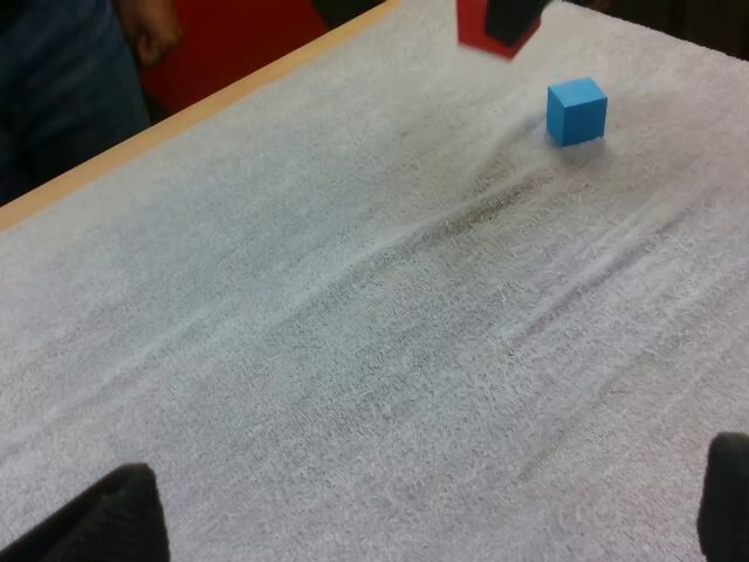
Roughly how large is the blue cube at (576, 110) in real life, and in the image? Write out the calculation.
Real size ≈ 5.5 cm
Edges: (570, 81), (583, 141)
Apparent size = √((583 − 570)² + (141 − 81)²) = 61 px
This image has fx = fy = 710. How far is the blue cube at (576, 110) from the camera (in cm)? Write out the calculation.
Distance from the camera = focal length × real size / apparent size = 710 × 5.5 / 61 = 64.0 cm
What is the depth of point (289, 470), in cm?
45.2
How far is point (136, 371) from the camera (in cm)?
52.7
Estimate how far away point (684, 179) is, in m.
0.590
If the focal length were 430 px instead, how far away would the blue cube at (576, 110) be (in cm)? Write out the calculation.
Distance from the camera = focal length × real size / apparent size = 430 × 5.5 / 61 = 38.8 cm
